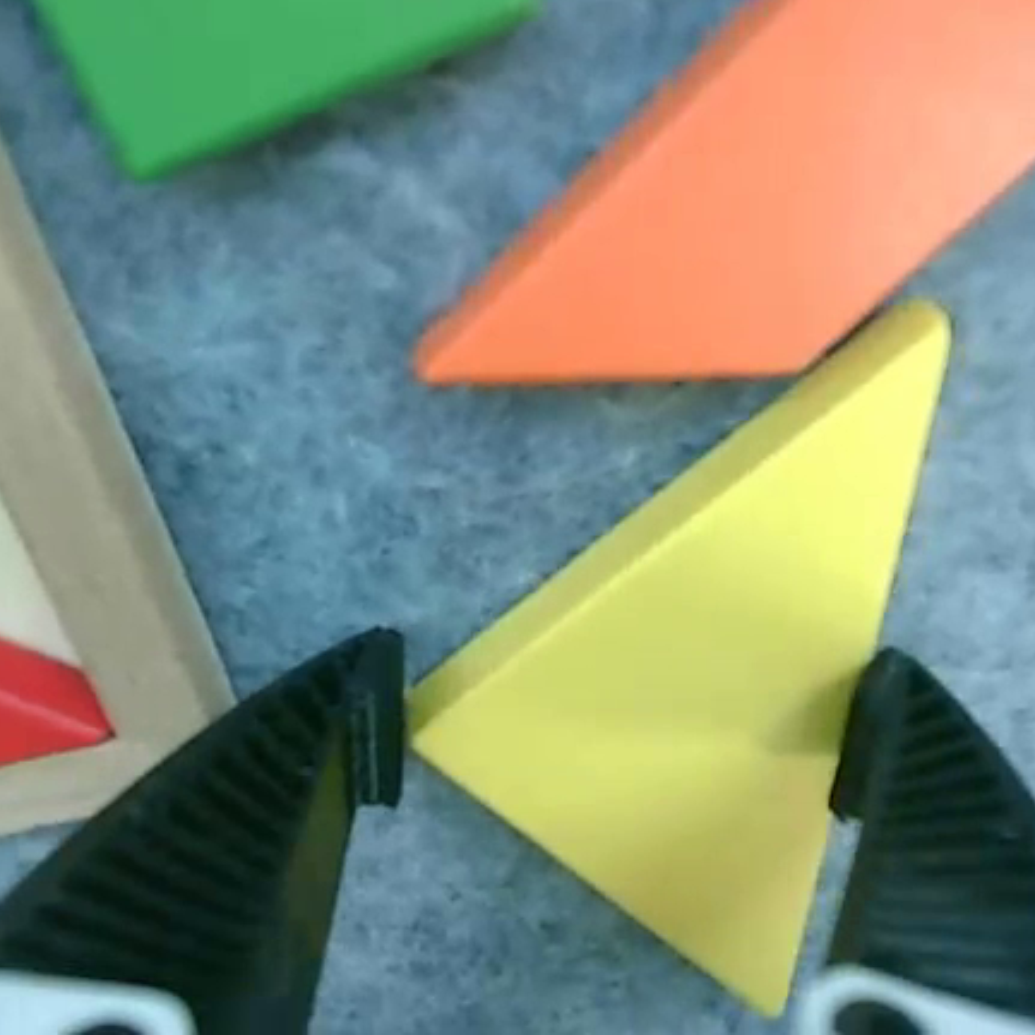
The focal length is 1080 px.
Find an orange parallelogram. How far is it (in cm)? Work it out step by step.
Pixel: (904, 73)
Opposite edges: (716, 39), (917, 264)
Span in pixels = √((917 - 716)² + (264 - 39)²) = 302 px
Real span ≈ 2.5 cm
Depth = focal length · real span / span in pixels = 1080 · 2.5 / 302 = 8.9 cm
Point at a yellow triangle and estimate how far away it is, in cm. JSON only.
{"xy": [647, 716], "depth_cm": 11.5}
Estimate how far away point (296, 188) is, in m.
0.094
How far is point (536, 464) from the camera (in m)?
0.108
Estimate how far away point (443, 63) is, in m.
0.090
